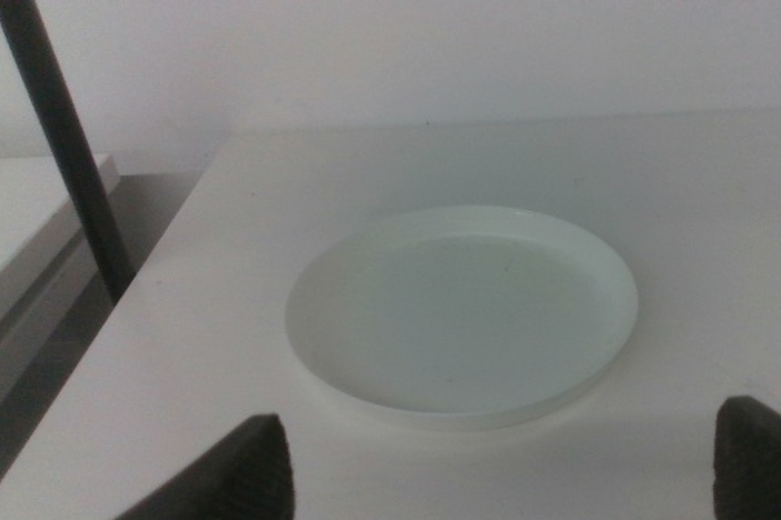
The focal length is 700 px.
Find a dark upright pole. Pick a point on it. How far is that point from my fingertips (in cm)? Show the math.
Where the fingertips would meet: at (509, 458), depth ≈ 11.9 cm
Dark upright pole: at (63, 146), depth ≈ 37.8 cm
Forward = object depth - fingertip depth = 37.8 - 11.9 = 25.9 cm
Right of the fingertips ≈ -23.1 cm
Down from the fingertips ≈ -10.2 cm
Total distance = √(forward² + right² + down²) = √(25.9² + (-23.1)² + (-10.2)²) = 36.2 cm
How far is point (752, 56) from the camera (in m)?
0.612
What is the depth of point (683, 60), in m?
0.611
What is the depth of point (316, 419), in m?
0.329
